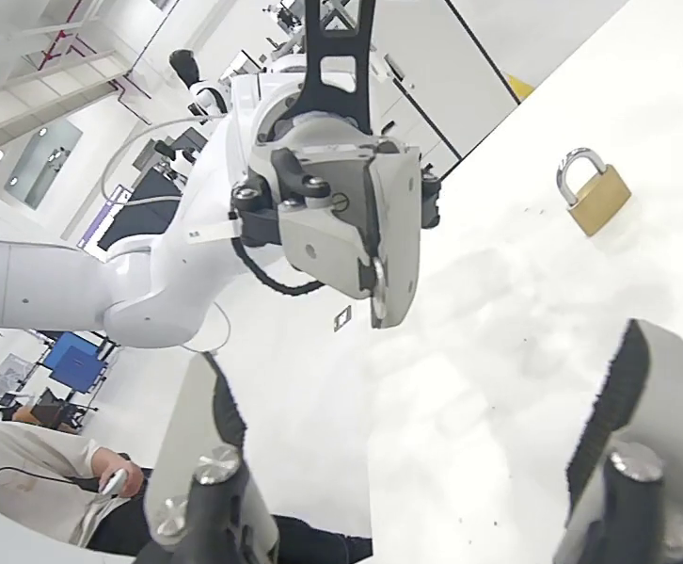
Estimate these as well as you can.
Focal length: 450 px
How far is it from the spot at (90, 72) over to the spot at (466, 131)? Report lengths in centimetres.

503.1 cm

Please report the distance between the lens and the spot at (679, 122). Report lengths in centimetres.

34.1 cm

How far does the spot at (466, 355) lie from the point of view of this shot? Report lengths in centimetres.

37.2 cm

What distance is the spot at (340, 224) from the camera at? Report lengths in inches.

6.0 in

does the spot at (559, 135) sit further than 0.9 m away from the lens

No

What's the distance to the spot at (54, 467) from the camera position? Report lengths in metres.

1.177 m

